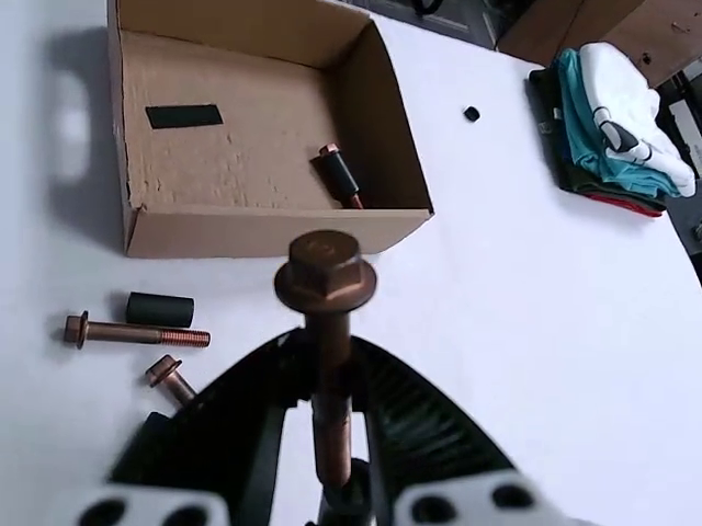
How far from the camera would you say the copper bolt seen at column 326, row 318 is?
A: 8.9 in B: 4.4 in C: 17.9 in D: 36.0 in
B: 4.4 in
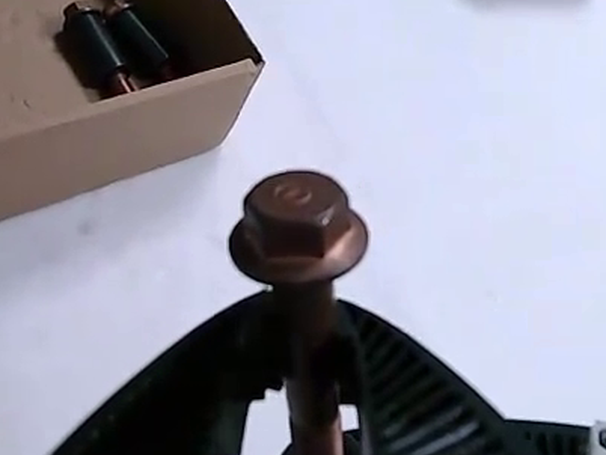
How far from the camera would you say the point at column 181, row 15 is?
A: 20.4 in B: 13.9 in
B: 13.9 in
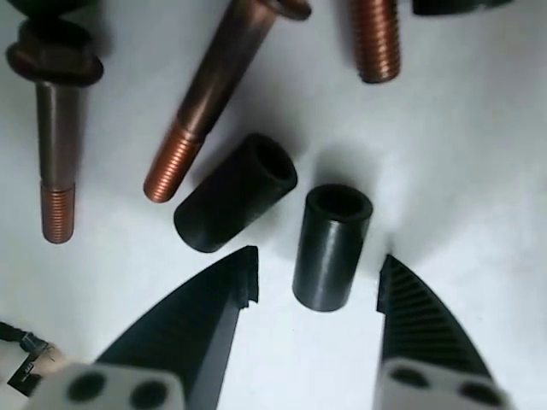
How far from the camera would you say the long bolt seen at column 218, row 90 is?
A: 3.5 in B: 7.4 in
A: 3.5 in
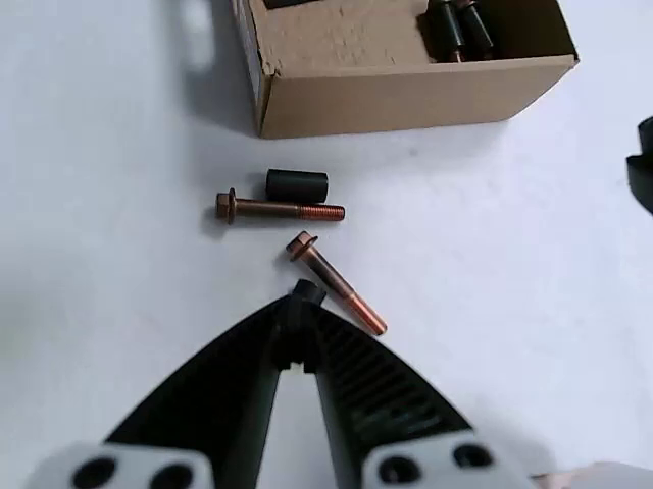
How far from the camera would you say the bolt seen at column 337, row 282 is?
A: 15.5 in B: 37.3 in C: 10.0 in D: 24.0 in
C: 10.0 in
